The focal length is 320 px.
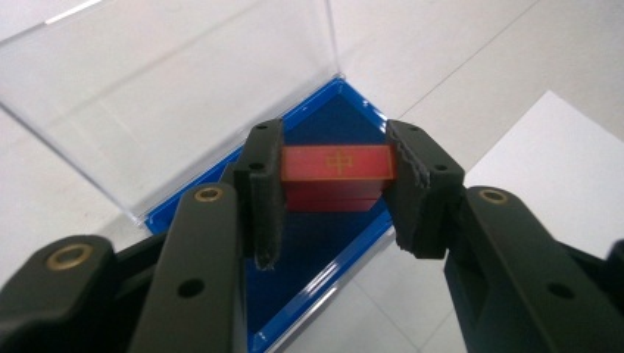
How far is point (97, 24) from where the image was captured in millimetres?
220

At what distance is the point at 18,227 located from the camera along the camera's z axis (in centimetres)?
16.3

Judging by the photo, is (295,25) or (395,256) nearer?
(395,256)

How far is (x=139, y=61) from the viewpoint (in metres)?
0.21

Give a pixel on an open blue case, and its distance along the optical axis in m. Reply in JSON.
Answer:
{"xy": [317, 243], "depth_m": 0.152}

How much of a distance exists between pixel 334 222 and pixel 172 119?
117mm

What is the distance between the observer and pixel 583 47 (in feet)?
0.76

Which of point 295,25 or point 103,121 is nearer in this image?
point 103,121

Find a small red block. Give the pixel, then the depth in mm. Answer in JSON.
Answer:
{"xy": [336, 175], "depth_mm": 82}

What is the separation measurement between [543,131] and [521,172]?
36 mm

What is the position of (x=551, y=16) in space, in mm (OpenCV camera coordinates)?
(183, -123, 243)

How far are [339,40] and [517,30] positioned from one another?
0.441ft

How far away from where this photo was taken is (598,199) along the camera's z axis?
0.600 ft

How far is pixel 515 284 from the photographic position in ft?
0.17

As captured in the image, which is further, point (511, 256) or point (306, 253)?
point (306, 253)

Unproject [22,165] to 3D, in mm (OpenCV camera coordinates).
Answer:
(-161, -6, 177)

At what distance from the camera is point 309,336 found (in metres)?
0.15

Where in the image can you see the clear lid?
(169,94)

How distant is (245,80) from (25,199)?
138 mm

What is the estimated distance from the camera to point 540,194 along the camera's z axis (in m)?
0.18
